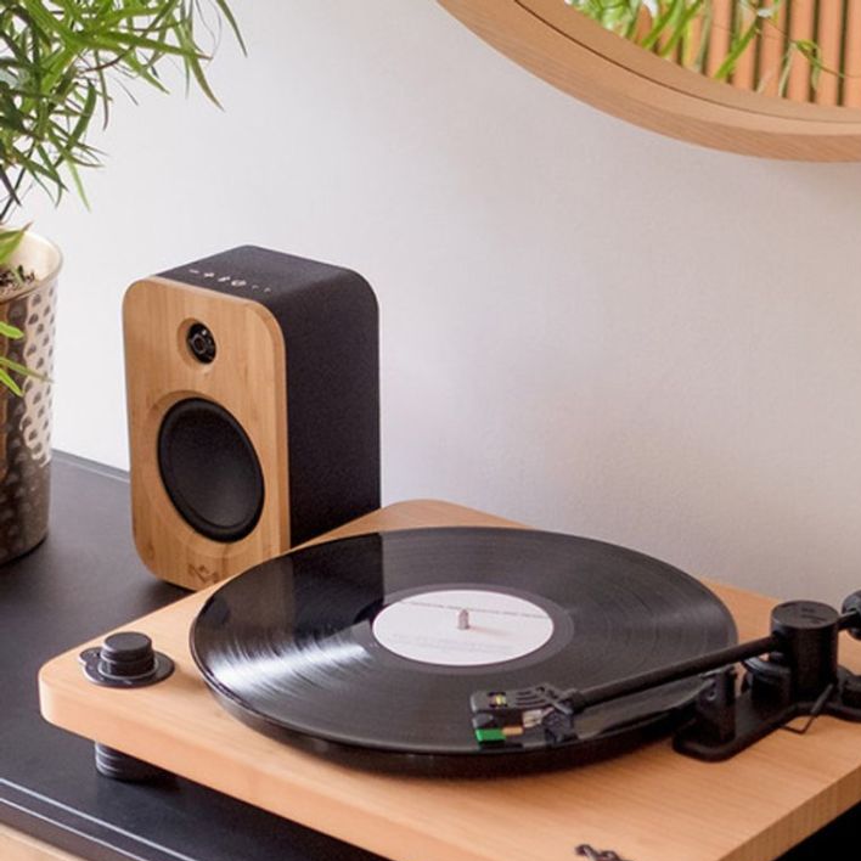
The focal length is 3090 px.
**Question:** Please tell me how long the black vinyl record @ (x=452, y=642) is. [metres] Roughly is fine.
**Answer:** 0.3 m

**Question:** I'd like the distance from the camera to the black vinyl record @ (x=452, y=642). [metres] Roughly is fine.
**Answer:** 1.7 m

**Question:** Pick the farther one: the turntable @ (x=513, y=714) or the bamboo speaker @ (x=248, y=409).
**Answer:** the bamboo speaker

